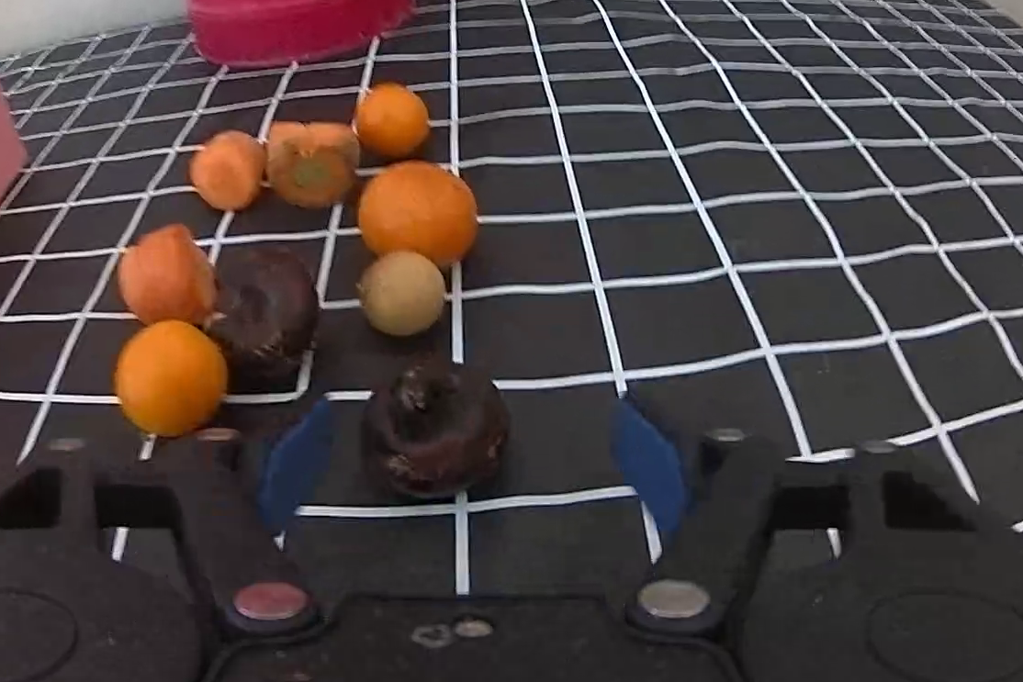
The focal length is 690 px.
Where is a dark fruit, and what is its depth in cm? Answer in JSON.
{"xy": [437, 430], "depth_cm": 16.0}
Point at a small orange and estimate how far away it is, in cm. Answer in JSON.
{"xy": [417, 206], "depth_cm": 21.3}
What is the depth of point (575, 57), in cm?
35.9
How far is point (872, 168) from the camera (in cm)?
26.3
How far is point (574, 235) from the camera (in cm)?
24.1
